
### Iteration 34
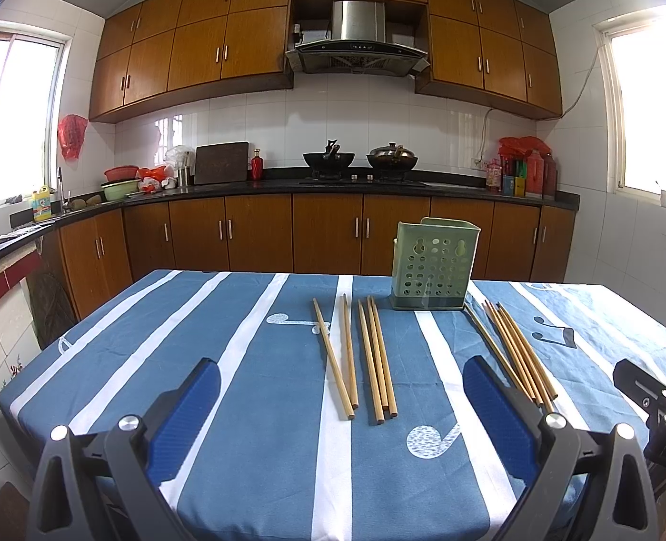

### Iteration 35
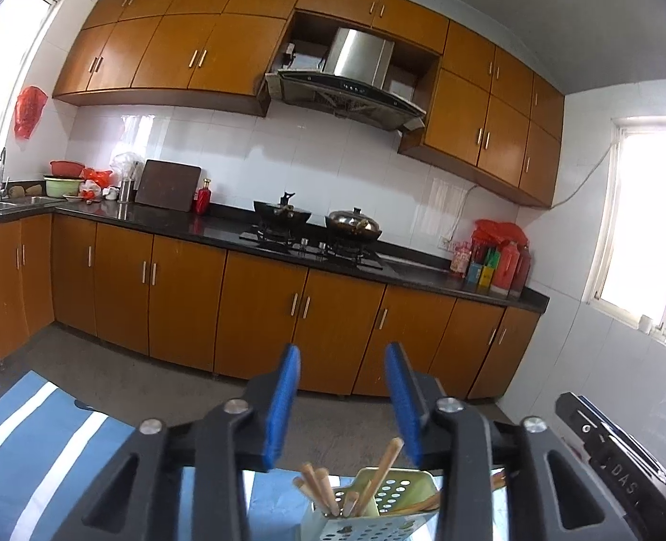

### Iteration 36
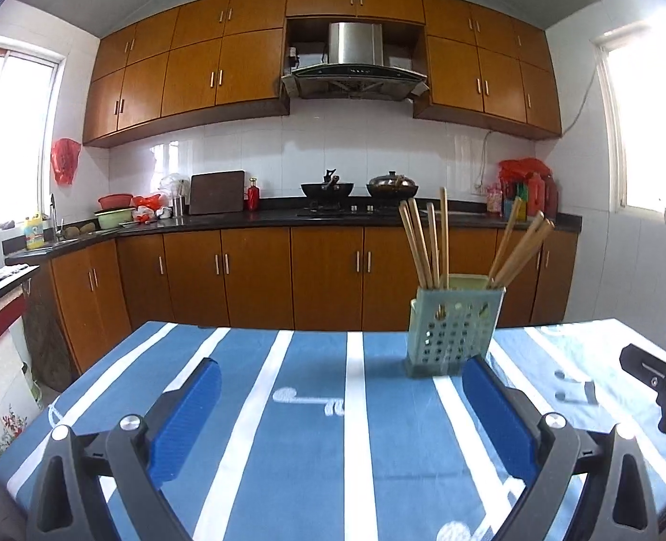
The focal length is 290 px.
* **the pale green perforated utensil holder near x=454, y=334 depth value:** 38.9cm
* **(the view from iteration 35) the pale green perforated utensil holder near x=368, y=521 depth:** 19.9cm
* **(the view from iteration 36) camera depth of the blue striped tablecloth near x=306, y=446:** 28.3cm
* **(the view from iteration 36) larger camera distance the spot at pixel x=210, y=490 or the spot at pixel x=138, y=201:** the spot at pixel x=138, y=201
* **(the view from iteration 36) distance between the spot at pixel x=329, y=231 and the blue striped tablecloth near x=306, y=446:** 127.6cm
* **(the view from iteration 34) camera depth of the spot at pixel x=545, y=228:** 155.8cm
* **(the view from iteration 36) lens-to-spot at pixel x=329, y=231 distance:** 149.6cm
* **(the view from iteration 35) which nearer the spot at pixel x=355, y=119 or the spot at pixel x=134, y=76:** the spot at pixel x=134, y=76
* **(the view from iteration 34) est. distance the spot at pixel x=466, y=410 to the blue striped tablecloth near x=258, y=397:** 21.4cm
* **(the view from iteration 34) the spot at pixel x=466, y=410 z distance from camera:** 25.1cm
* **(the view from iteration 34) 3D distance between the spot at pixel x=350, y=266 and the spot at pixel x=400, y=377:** 135.2cm
